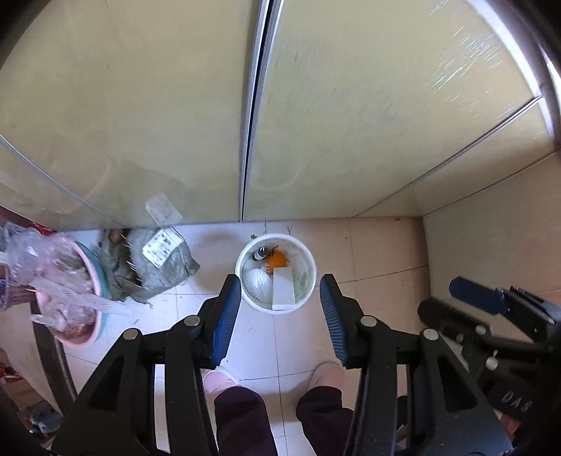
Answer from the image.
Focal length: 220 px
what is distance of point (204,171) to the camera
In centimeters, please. 28.9
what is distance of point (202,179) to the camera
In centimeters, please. 31.1
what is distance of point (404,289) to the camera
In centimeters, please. 68.2
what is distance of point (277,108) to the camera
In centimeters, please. 18.2
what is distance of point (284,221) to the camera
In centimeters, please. 63.8
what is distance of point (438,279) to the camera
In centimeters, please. 61.8
